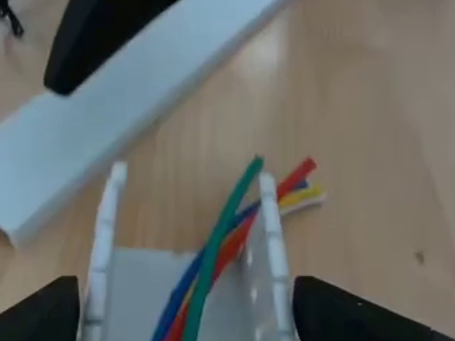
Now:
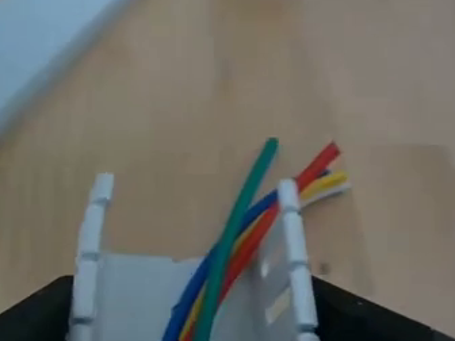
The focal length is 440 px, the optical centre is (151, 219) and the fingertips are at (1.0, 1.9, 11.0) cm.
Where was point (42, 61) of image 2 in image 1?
[181, 77]
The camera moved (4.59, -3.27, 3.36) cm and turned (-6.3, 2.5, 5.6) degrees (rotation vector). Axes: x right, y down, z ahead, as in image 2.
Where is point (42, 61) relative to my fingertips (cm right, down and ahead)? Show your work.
Match in image 1: (181, 77)
Lens distortion: small
With the camera's turn undone = (181, 77) rotated by (6.3, -2.5, -5.6) degrees = (146, 20)
Shift in x = 146 - 42 = 104 px
Pixels from centre = 146 - 151 = -5 px
Depth = (focal length * move right - pixels from centre * move ahead) / shift = (440 * 4.59 - (-5) * 3.36) / 104 = (2019.6 - (-16.8)) / 104 = 2036.4 / 104 = 19.6 cm
Right of the camera = (x - centre x) * depth / focal length = (42 - 151) * 19.6 / 440 = -4.9 cm
Down from the camera = (y - centre y) * depth / focal length = (61 - 219) * 19.6 / 440 = -7.0 cm
From the fingertips = (right, down, depth) - fingertips = (-4.9, -7.0, 19.6) - (1.0, 1.9, 11.0) = (-5.9, -8.9, 8.6) cm
Between the fingers? no
